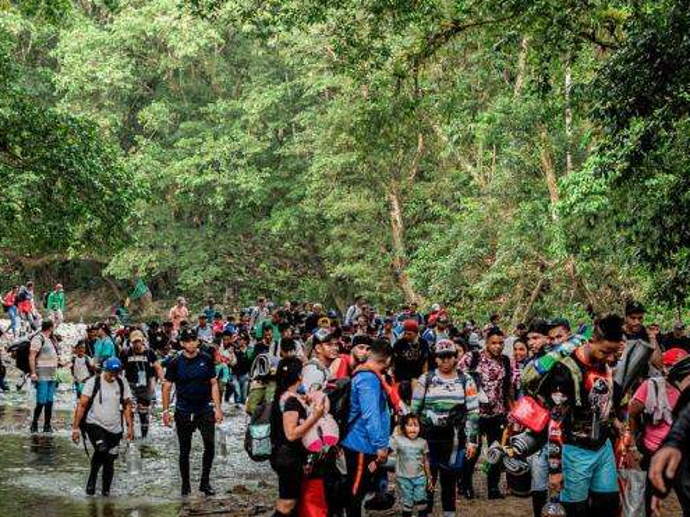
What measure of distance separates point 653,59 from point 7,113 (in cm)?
1262

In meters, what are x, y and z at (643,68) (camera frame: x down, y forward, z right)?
(-1.88, 11.82, 2.95)

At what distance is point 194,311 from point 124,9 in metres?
13.0

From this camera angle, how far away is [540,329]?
42.9ft

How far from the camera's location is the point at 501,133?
3142 cm

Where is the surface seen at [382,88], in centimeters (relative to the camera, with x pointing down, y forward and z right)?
(-300, 2054, 64)

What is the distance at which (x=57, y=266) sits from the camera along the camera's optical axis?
5647 centimetres

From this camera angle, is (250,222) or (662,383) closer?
(662,383)

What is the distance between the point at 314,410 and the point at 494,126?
21.6 meters

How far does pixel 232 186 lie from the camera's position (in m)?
45.0

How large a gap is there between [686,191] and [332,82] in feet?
56.8

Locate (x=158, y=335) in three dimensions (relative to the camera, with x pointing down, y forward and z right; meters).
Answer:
(1.48, 21.67, -3.60)

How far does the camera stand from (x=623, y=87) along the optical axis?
476 inches

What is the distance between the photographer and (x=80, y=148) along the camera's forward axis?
812 inches

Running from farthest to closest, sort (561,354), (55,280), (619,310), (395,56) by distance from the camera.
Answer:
(55,280)
(619,310)
(395,56)
(561,354)

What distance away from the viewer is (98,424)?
1315 cm

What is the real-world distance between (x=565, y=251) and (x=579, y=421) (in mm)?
18592

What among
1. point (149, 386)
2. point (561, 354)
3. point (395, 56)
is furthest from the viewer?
point (395, 56)

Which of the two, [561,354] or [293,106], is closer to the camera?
[561,354]

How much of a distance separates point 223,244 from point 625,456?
4031cm

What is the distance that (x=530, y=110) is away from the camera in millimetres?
28535

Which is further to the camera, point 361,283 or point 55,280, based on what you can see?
point 55,280

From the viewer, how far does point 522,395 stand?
10.5 m
